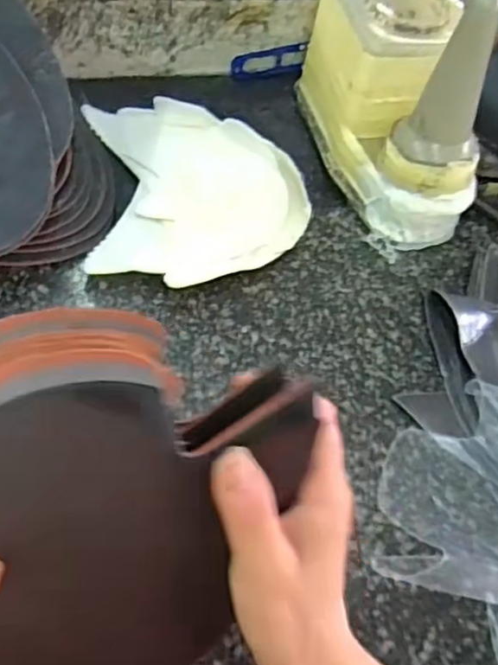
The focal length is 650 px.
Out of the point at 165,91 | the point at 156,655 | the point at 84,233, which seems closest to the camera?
the point at 156,655

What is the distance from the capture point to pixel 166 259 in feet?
1.539

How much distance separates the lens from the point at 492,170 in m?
0.549

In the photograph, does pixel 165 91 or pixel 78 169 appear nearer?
pixel 78 169

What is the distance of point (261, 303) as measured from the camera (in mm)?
485

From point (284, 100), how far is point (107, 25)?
174 mm

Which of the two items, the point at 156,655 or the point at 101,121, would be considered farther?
the point at 101,121

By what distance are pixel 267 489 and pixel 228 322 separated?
22.1cm

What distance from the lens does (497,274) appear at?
517 mm

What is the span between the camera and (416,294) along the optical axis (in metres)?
0.509

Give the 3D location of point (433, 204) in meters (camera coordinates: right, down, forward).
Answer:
(0.138, -0.096, 0.491)

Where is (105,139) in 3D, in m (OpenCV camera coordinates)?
(-0.123, -0.164, 0.544)

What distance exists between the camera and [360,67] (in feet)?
1.618

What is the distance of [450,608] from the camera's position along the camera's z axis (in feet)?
1.342

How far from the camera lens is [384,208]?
1.693 ft

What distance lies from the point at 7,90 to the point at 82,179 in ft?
0.268

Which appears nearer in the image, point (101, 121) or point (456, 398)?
point (456, 398)

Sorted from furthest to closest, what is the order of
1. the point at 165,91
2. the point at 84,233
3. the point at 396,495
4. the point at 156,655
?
the point at 165,91, the point at 84,233, the point at 396,495, the point at 156,655

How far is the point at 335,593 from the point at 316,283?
25.5 cm

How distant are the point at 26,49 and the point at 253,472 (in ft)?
1.279

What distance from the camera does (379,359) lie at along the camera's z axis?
18.77 inches

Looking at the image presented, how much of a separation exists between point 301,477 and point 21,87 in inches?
13.99

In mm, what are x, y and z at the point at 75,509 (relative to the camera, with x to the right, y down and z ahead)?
(-69, 71, 262)
